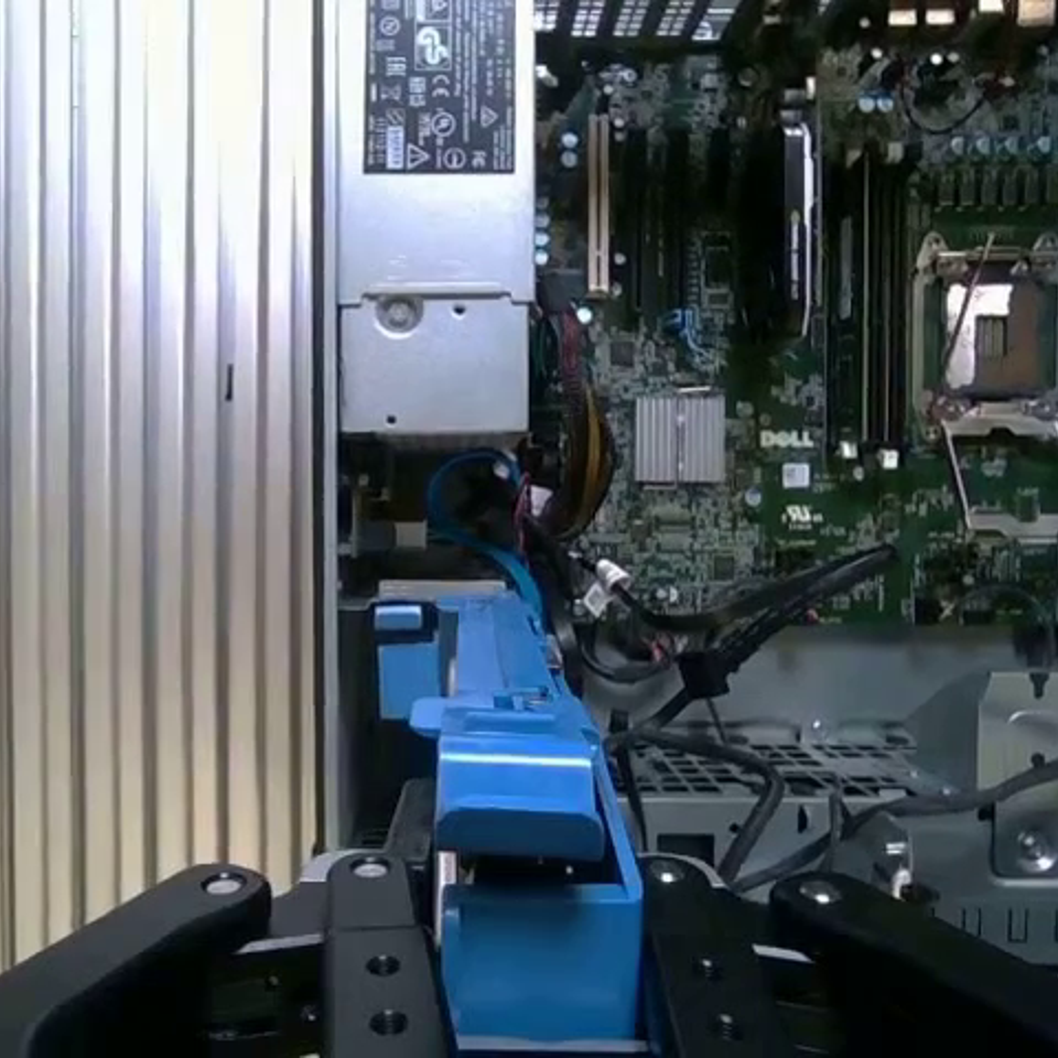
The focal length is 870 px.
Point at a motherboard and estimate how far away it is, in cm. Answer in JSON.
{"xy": [924, 402], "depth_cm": 42.4}
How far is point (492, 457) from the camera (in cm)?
35.8
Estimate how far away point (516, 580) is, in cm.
34.4
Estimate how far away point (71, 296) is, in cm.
45.7
